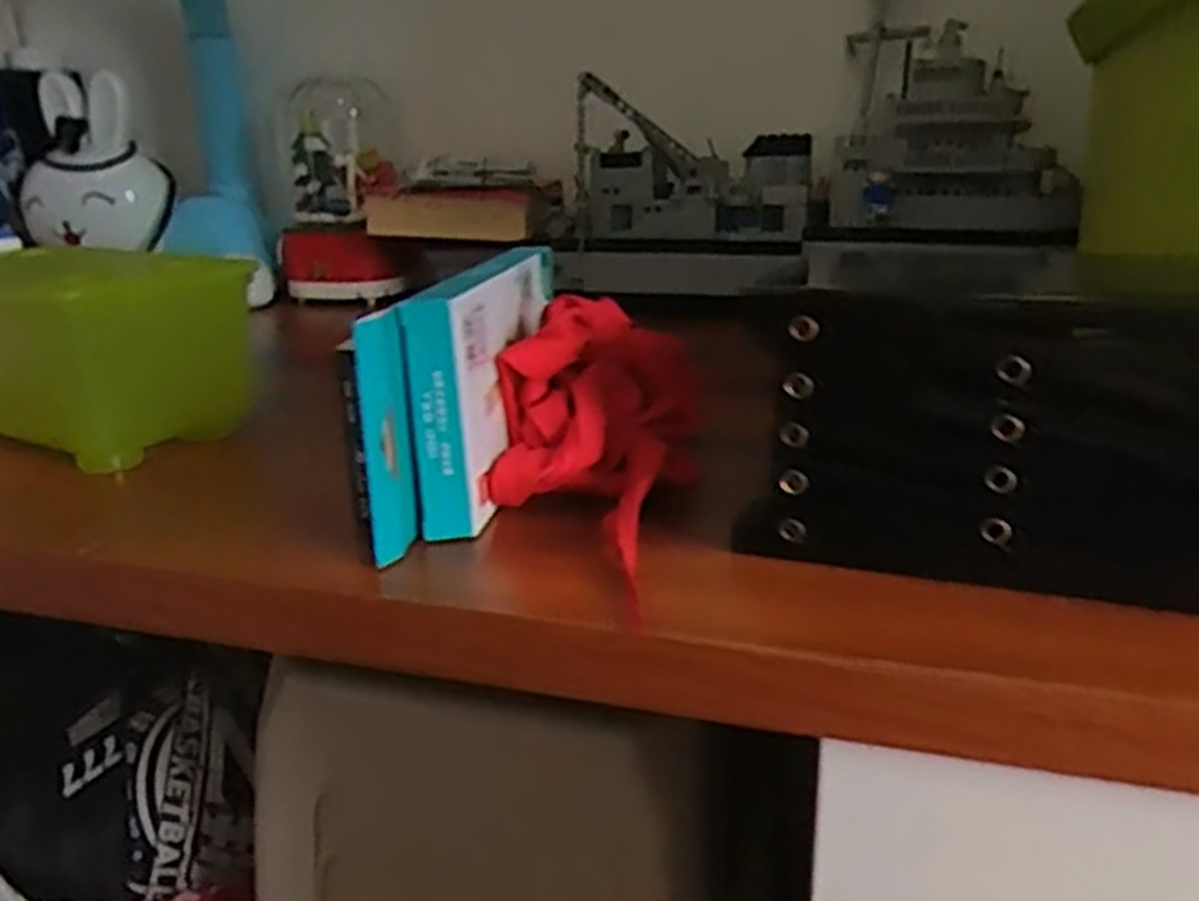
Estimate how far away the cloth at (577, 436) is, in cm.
35.2
